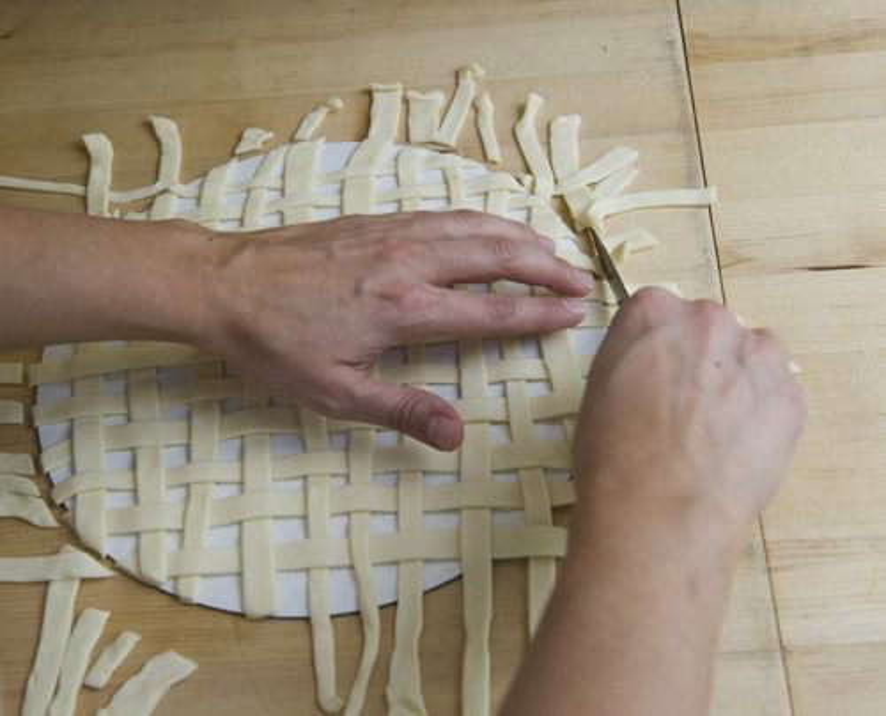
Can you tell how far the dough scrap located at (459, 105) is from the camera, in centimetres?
~72.4 cm.
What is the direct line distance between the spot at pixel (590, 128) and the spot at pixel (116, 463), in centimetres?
~24.9 cm.
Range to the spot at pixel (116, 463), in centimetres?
~64.1 cm.
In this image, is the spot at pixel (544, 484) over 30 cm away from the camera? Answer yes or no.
Yes.
